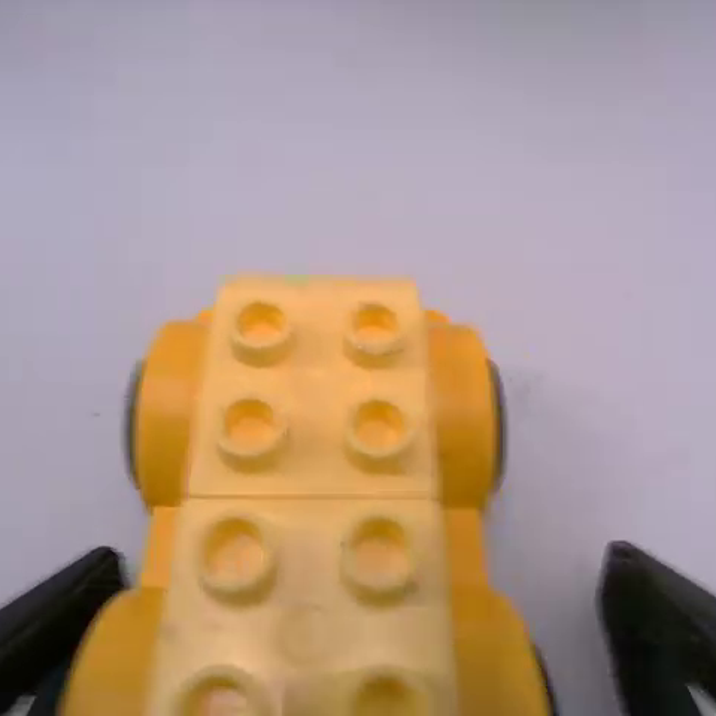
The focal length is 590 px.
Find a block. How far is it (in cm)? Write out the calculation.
Position in the image: (308, 604)
Edges: (164, 607), (448, 607)
Size in pixels = 448 - 164 = 284 px
Actual size ~ 3.1 cm
Distance from the camera = focal length * actual size / size in pixels = 590 * 3.1 / 284 = 6.4 cm
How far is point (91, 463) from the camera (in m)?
0.11
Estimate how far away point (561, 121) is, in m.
0.19
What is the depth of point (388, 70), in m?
0.20
